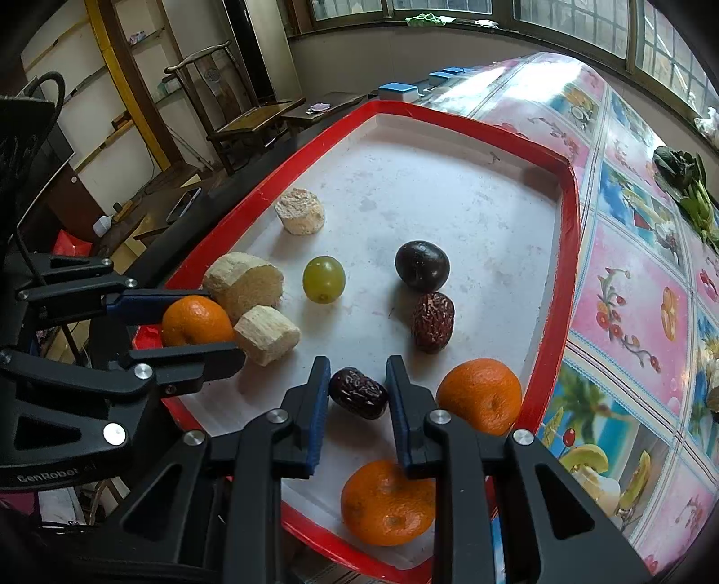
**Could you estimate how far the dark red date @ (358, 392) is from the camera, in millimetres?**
109 mm

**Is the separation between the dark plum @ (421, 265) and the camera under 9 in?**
yep

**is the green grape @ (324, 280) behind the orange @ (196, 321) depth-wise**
yep

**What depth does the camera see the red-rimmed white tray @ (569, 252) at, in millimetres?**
128 mm

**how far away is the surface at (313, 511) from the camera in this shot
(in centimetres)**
9.8 cm

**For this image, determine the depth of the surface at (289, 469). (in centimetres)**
6.4 cm

